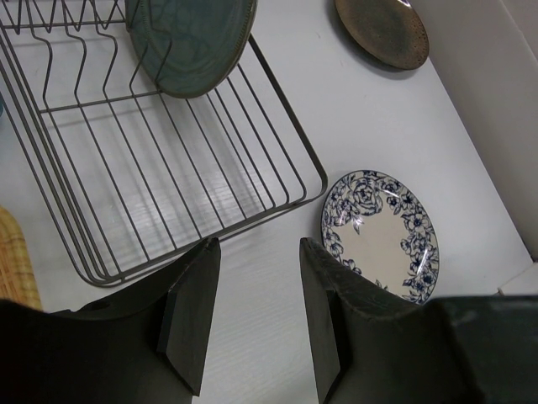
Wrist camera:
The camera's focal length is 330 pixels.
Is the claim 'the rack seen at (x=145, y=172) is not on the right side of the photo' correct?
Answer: yes
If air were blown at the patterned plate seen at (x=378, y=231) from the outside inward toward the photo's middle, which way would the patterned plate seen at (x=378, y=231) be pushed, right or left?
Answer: left
